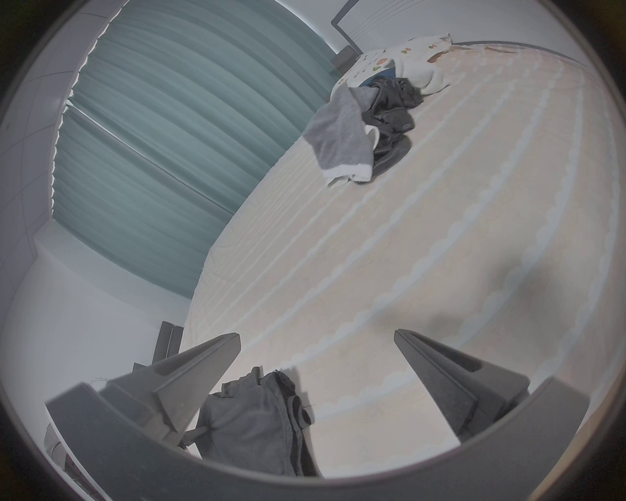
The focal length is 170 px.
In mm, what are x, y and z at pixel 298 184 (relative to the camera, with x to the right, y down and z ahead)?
(-46, -216, 531)

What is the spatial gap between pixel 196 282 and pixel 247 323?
219.6 cm

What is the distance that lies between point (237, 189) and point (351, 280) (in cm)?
157.0

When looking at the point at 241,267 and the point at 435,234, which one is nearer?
the point at 435,234

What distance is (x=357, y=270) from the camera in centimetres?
22.1

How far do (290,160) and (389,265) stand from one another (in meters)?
0.801

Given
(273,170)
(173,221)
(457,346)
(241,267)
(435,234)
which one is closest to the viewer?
(457,346)

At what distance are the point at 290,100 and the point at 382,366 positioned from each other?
1.650 m

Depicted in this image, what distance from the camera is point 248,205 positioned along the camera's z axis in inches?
40.61

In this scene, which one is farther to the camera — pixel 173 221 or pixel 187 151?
pixel 173 221

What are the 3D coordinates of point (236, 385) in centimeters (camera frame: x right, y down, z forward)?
(-14.1, 24.8, 24.6)

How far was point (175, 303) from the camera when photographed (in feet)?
6.326

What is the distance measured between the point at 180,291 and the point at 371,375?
2.741 metres

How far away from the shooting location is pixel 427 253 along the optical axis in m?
0.163

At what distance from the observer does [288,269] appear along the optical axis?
33.6cm

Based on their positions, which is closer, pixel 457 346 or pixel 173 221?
pixel 457 346

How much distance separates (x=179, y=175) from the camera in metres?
1.204

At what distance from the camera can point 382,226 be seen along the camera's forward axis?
0.735 ft

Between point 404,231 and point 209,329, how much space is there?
657 millimetres

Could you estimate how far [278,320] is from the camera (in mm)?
285

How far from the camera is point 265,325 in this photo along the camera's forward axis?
30.5cm

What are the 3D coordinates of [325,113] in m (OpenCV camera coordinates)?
(0.029, -0.308, 0.315)

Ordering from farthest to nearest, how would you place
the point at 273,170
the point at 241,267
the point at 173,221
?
the point at 173,221 → the point at 273,170 → the point at 241,267
